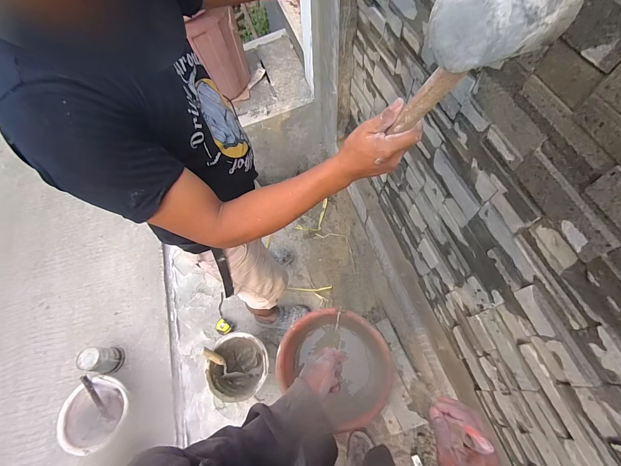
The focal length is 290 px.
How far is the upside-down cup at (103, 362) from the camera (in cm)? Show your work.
Edges: (75, 361), (124, 360)
Physical size ≈ 20.9 cm
Size in the image = √((124 − 75)² + (361 − 360)²) = 49 px
Depth = focal length × physical size / size in the image = 290 × 20.9 / 49 = 123.7 cm
